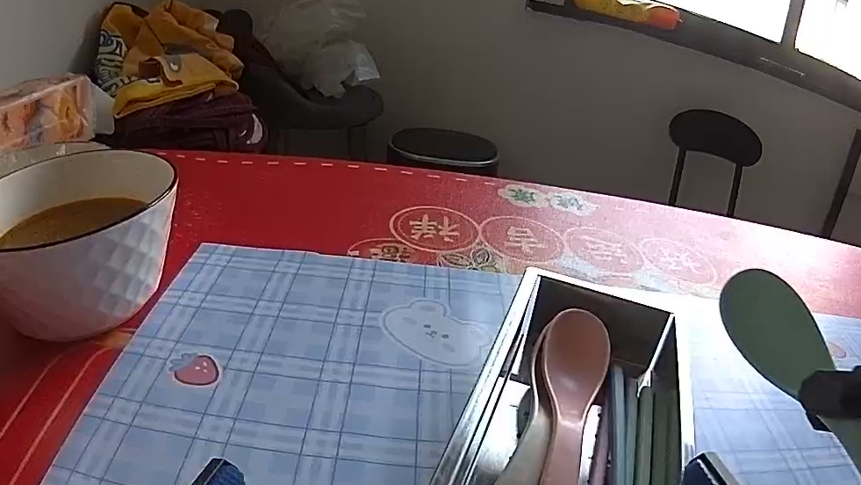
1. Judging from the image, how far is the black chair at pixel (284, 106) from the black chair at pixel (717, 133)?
About 97.1 cm.
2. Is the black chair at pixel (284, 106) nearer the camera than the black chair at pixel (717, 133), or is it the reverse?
The black chair at pixel (284, 106).
